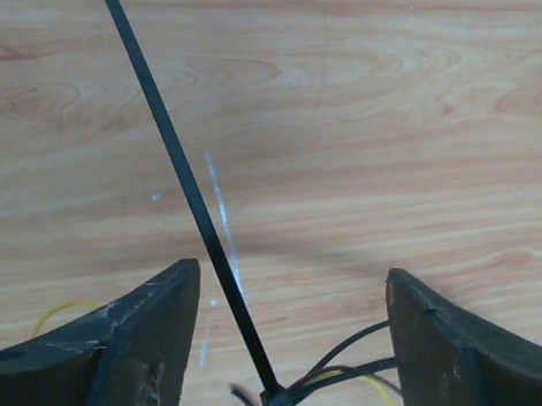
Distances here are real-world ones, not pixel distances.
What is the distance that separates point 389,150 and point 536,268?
10.2 centimetres

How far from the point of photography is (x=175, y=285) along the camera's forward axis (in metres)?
0.129

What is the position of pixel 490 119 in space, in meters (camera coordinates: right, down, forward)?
(0.114, -0.044, 0.228)

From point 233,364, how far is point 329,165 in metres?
0.102

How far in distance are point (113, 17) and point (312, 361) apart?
0.589 ft

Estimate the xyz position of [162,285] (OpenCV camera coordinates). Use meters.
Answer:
(-0.029, 0.022, 0.121)

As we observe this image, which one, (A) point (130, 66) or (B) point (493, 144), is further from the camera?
(B) point (493, 144)

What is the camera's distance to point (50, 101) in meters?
0.197

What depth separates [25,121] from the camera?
19.5cm

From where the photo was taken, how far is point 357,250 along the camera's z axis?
0.214 meters

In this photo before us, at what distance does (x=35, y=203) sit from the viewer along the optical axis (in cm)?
19.4

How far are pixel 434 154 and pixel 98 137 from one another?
15.8 centimetres

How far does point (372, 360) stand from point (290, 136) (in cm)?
11.4

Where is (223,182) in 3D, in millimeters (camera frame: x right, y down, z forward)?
(-21, -9, 206)

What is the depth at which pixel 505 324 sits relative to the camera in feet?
0.734

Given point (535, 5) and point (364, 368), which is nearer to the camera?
point (364, 368)

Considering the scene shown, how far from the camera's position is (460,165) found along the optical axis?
0.736 ft

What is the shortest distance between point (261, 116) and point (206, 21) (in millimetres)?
50

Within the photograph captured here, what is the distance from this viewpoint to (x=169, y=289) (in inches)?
4.89

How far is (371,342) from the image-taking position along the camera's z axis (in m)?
0.212

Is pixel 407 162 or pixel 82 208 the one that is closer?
pixel 82 208
